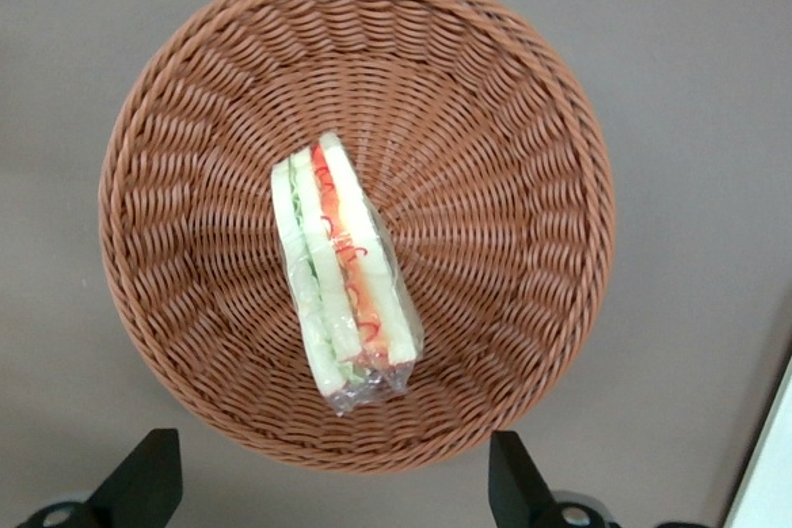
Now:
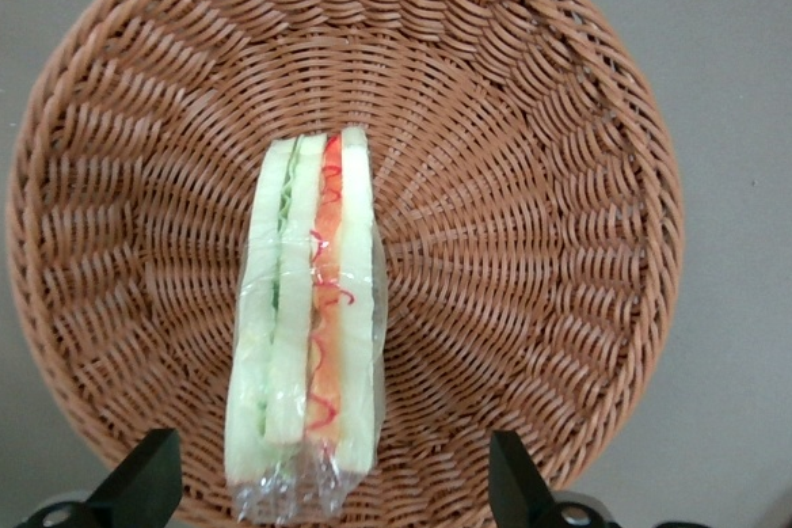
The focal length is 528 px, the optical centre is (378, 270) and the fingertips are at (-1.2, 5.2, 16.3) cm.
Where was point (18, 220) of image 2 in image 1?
[118, 287]
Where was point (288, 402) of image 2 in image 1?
[344, 327]
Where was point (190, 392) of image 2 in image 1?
[280, 377]
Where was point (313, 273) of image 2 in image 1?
[333, 244]
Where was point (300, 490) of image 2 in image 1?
[372, 386]
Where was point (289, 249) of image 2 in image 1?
[310, 234]
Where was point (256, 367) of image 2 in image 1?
[316, 316]
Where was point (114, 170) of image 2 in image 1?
[169, 230]
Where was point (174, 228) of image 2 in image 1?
[225, 258]
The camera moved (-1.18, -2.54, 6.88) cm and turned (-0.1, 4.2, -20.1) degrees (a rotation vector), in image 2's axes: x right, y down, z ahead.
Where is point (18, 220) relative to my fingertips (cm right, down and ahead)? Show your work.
In image 1: (118, 287)
Lens distortion: small
With the camera's turn undone = (118, 287) rotated by (0.1, -4.2, 20.1) degrees = (79, 186)
Parallax in x = 79 - 18 = 61 px
Pixels from centre = 79 - 378 = -299 px
Depth = (focal length · move right - pixels from centre · move ahead) / parallax = (528 · (-1.18) - (-299) · 6.88) / 61 = (-623.04 - (-2057.12)) / 61 = 1434.08 / 61 = 23.5 cm
Right of the camera ≈ -16.2 cm
Down from the camera ≈ -2.3 cm
Offset = (right, down, depth) - fingertips = (-16.2, -2.3, 23.5) - (-1.2, 5.2, 16.3) = (-15.0, -7.5, 7.2) cm
Would closing now pinch that exact spot? no
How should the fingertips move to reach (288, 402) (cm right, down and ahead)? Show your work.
In image 1: (344, 327)
Lens distortion: small
With the camera's turn undone = (344, 327) rotated by (0.1, -4.2, 20.1) degrees = (288, 305)
Parallax in y = 305 - 402 = -97 px
Pixels from centre = 305 - 270 = 35 px
Depth = (focal length · move down - pixels from centre · move ahead) / parallax = (528 · (-2.54) - 35 · 6.88) / (-97) = (-1341.12 - 240.8) / (-97) = -1581.92 / (-97) = 16.3 cm
Right of the camera = (x - centre x) · depth / focal length = (288 - 378) · 16.3 / 528 = -2.8 cm
Down from the camera = (y - centre y) · depth / focal length = (402 - 270) · 16.3 / 528 = 4.1 cm
Offset = (right, down, depth) - fingertips = (-2.8, 4.1, 16.3) - (-1.2, 5.2, 16.3) = (-1.6, -1.1, 0.0) cm
Would closing now pinch that exact spot? maybe
